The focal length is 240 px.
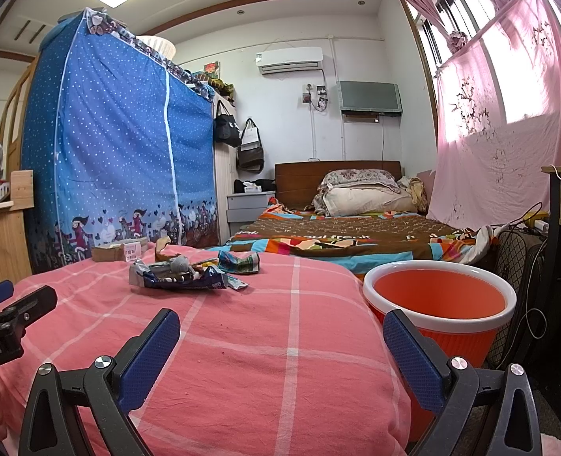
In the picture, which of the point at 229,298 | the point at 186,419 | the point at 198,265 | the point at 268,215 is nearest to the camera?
the point at 186,419

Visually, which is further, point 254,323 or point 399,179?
point 399,179

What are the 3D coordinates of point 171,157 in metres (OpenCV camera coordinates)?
(-0.664, -0.439, 1.345)

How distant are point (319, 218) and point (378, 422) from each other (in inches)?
72.60

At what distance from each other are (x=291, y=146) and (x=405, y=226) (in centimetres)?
175.4

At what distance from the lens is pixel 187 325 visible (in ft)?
0.70

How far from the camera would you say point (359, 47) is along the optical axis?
2.36 meters

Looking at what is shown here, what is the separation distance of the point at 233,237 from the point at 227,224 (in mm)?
1238

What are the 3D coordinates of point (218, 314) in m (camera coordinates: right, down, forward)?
(-0.064, 0.089, 0.236)

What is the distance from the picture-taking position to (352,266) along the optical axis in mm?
707

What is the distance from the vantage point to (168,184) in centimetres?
130.7

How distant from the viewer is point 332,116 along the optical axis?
257.4cm

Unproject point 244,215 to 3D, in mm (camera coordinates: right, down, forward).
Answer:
(-360, -124, 2383)

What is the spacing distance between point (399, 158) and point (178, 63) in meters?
3.32

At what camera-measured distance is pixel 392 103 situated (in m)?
2.32

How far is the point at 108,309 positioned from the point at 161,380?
5.88 inches

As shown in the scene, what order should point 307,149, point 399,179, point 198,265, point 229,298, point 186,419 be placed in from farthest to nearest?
1. point 307,149
2. point 399,179
3. point 198,265
4. point 229,298
5. point 186,419

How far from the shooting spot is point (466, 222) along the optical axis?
1185 millimetres

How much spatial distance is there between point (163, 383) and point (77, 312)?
185 mm

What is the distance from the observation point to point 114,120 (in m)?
0.86

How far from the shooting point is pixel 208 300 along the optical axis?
0.26m

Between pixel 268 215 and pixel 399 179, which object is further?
pixel 399 179

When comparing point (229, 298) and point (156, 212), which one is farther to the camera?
point (156, 212)
